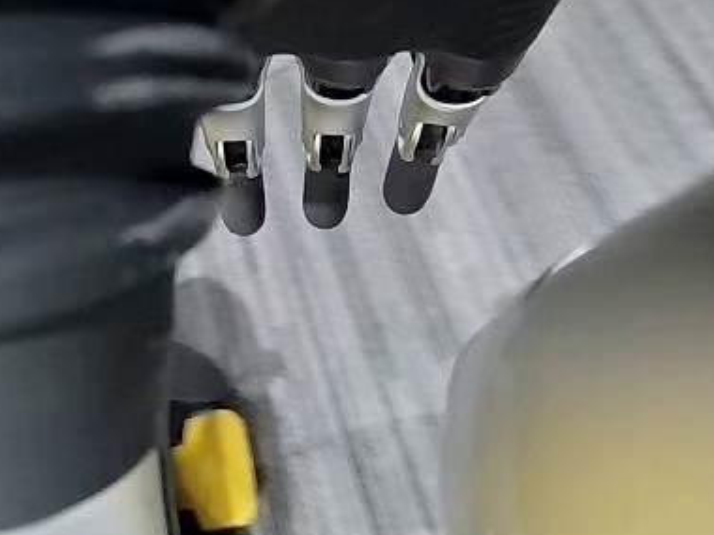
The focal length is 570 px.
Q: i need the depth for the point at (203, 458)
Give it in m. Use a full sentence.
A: The point at (203, 458) is at a depth of 0.586 meters.
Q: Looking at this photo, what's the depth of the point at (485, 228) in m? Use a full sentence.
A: The estimated depth of the point at (485, 228) from the camera is 0.634 meters.
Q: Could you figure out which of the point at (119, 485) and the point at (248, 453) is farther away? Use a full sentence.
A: Between the point at (119, 485) and the point at (248, 453), the one lying at greater depth is the point at (248, 453).
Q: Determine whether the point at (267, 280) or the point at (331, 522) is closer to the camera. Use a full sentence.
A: Of the point at (267, 280) and the point at (331, 522), the shallower in depth is the point at (331, 522).
